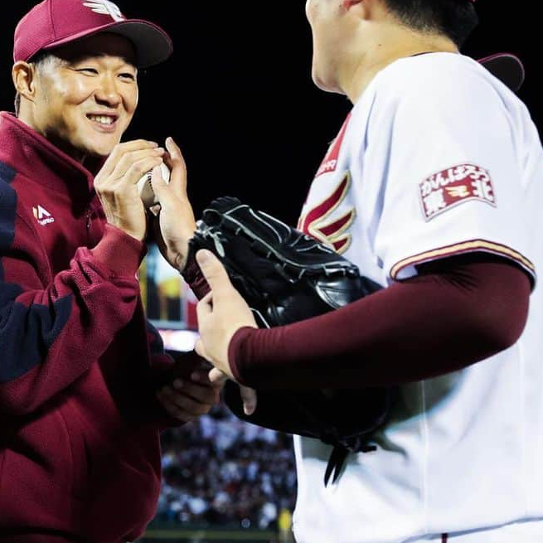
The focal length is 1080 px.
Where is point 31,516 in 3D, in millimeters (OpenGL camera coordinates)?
(-532, -546, -2362)

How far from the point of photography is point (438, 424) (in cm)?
160

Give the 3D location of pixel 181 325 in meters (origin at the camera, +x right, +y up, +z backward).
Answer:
(-1.82, -1.10, -21.88)

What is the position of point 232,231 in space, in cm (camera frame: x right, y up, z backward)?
(-6, 6, -174)

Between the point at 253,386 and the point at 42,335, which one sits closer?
the point at 253,386

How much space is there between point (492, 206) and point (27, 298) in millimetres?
1154

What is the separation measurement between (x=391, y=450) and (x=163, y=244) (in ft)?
2.44

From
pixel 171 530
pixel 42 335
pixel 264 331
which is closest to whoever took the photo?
pixel 264 331

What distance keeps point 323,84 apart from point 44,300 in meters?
0.77

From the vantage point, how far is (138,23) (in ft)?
9.17

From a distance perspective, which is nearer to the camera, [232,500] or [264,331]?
[264,331]

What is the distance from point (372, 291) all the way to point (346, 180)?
20cm

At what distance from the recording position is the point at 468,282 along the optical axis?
1462 millimetres

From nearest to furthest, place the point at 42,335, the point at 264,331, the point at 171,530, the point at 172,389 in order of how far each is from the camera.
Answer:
the point at 264,331, the point at 42,335, the point at 172,389, the point at 171,530

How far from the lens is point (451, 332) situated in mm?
1433

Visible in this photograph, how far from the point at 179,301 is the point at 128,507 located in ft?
65.2

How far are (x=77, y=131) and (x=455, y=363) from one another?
157cm

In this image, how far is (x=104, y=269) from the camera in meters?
2.31

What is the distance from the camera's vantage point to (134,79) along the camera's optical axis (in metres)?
2.94

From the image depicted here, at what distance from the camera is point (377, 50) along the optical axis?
6.13 feet

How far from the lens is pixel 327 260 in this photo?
1.64 m

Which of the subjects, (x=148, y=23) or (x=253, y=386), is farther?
(x=148, y=23)

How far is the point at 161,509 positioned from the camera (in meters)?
22.6
